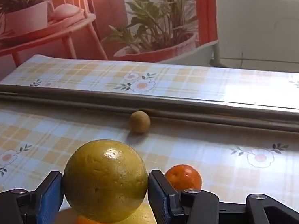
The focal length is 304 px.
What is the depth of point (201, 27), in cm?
113.1
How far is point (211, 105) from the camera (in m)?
0.348
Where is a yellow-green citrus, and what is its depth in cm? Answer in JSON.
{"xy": [105, 181], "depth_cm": 13.4}
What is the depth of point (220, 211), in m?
0.088
